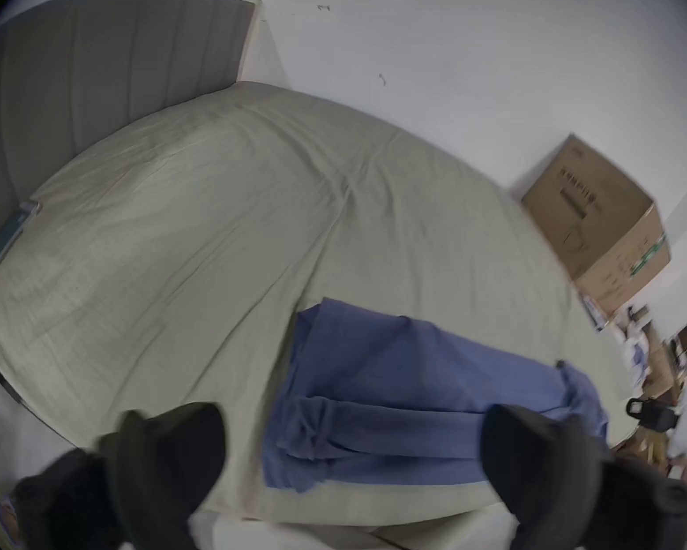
**Question:** I'm checking: pixel (544,269) further than 1300 mm from the camera? Yes or no?
**Answer:** No

**Question:** Is pixel (539,344) or pixel (380,461) the nearer one?
**Answer:** Pixel (380,461)

**Question:** Pixel (412,253) is how far from the camera?
**Answer:** 369 mm

**Question:** What's the range from the camera to pixel (269,99)?
**Answer:** 665 mm

**Question:** Tell me how far it is between pixel (539,344) and pixel (275,428).
**Answer:** 463 mm

**Question:** So how far away from us is pixel (275,428) in this picture?
**Answer:** 162 mm

**Question:** Report the point-to-point distance between pixel (269,99) and pixel (315,451).
**Answer:** 892 mm

